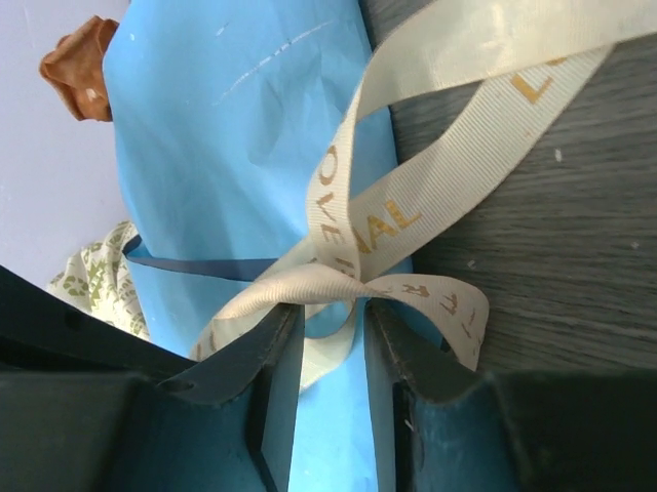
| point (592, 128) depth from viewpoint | 10.0 cm. |
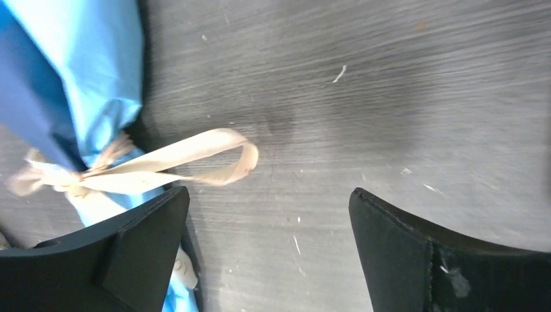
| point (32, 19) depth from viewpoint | 16.6 cm. |
